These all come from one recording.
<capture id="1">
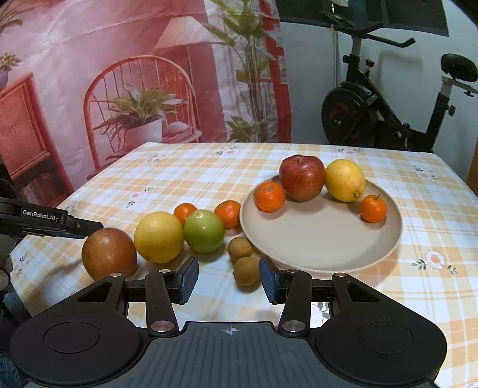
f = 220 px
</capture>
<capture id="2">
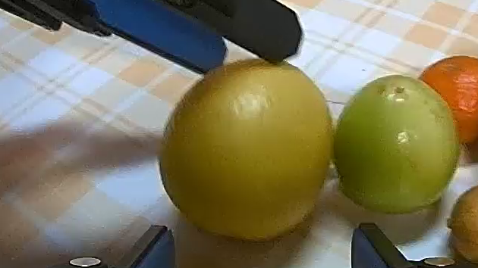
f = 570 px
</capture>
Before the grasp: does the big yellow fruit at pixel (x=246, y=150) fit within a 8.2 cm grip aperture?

Yes

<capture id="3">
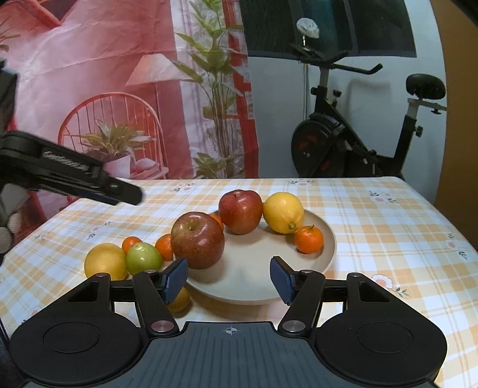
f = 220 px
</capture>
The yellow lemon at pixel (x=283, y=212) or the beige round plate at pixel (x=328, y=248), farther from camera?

yellow lemon

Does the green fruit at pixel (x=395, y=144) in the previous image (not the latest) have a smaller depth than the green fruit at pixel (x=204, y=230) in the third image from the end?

Yes

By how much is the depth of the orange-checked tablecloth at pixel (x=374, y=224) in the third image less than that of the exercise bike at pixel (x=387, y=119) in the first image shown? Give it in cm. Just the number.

45.4

